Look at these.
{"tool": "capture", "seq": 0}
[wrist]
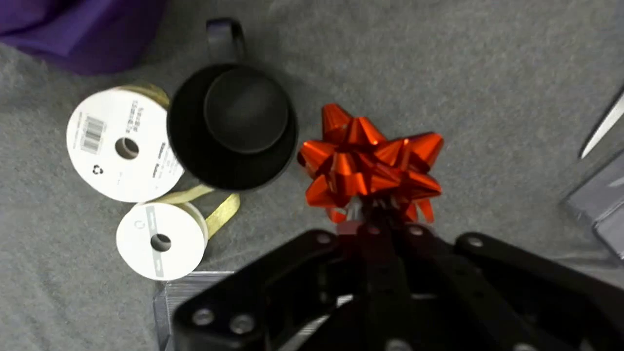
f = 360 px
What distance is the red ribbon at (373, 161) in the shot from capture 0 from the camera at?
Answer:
approx. 0.150 metres
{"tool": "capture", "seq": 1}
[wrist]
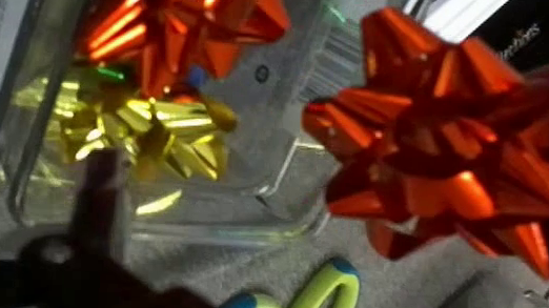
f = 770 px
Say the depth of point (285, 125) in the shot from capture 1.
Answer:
approx. 0.220 metres
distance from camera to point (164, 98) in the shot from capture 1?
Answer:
approx. 0.182 metres
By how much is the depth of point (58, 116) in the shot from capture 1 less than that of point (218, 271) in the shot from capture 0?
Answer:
0.195 metres
